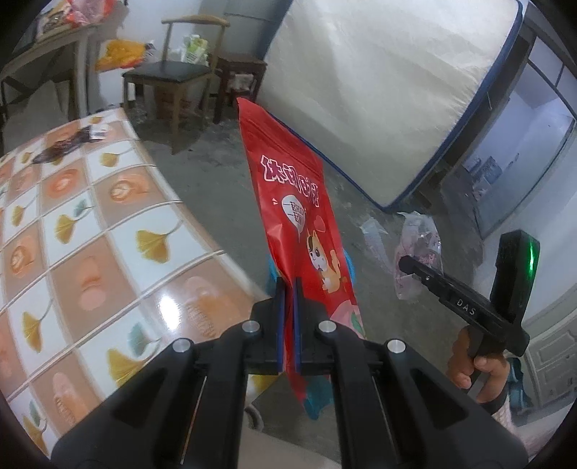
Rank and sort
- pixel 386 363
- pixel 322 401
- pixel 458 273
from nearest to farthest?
pixel 386 363
pixel 322 401
pixel 458 273

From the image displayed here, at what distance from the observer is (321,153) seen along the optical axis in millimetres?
1404

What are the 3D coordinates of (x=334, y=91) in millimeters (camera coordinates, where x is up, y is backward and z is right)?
(855, -1164, 278)

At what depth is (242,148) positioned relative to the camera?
1199mm

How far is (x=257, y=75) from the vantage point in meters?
1.16

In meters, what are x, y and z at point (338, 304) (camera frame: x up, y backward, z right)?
(-0.053, -0.151, 0.035)

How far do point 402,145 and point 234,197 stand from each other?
924 mm

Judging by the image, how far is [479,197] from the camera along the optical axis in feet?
8.05

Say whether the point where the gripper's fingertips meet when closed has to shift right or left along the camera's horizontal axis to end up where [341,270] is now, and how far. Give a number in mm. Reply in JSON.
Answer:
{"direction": "right", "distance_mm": 41}

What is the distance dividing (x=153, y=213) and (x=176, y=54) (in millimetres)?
1588

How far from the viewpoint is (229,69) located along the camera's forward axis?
0.99 metres

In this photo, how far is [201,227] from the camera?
261 mm

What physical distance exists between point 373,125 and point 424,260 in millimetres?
1144

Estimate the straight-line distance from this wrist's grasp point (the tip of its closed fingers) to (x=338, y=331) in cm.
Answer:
5.9

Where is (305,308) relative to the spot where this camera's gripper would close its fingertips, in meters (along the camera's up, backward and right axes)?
(0.001, 0.040, 0.007)

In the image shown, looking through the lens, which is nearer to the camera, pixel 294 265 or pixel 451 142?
pixel 294 265

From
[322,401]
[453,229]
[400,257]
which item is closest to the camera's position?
[322,401]

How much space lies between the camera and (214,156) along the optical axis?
1.08m

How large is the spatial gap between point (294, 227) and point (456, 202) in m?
2.73

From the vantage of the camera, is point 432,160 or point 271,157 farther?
point 432,160

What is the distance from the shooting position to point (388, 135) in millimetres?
1074

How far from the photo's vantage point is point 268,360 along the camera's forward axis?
64 millimetres

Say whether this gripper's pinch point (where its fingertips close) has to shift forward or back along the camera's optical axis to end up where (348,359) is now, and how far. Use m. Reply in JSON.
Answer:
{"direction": "back", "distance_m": 0.071}

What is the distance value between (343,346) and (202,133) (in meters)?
1.38

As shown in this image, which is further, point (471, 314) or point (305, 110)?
point (305, 110)

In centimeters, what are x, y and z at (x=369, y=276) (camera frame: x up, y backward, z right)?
(-20.6, -92.2, 35.2)

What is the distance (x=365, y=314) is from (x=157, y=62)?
1672 mm
